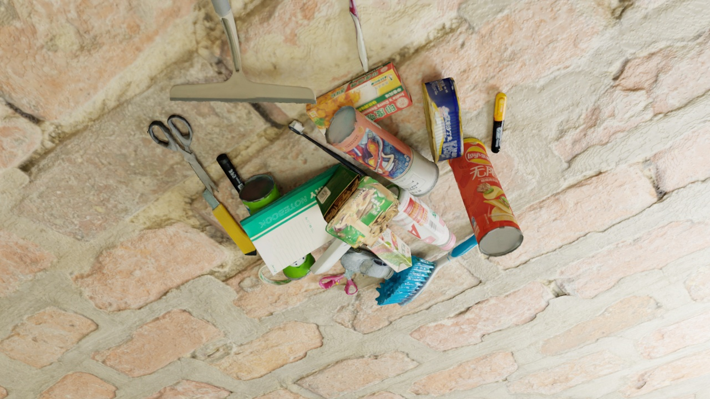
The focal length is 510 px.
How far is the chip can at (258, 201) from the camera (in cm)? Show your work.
Edge pixels: (249, 177), (306, 275)
Physical span across the view ≈ 21.9 cm
Span in pixels = √((306 − 249)² + (275 − 177)²) = 113 px
Distance = focal length × physical span ÷ span in pixels = 510 × 21.9 ÷ 113 = 98.8 cm
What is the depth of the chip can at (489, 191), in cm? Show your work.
Edge pixels: (464, 140), (512, 251)
Physical span across the view ≈ 20.2 cm
Span in pixels = √((512 − 464)² + (251 − 140)²) = 121 px
Distance = focal length × physical span ÷ span in pixels = 510 × 20.2 ÷ 121 = 85.1 cm
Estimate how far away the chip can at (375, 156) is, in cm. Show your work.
Edge pixels: (331, 118), (433, 188)
Physical span across the view ≈ 20.5 cm
Span in pixels = √((433 − 331)² + (188 − 118)²) = 124 px
Distance = focal length × physical span ÷ span in pixels = 510 × 20.5 ÷ 124 = 84.3 cm
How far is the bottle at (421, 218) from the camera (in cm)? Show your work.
Edge pixels: (390, 190), (453, 233)
Physical span across the view ≈ 14.8 cm
Span in pixels = √((453 − 390)² + (233 − 190)²) = 76 px
Distance = focal length × physical span ÷ span in pixels = 510 × 14.8 ÷ 76 = 99.3 cm
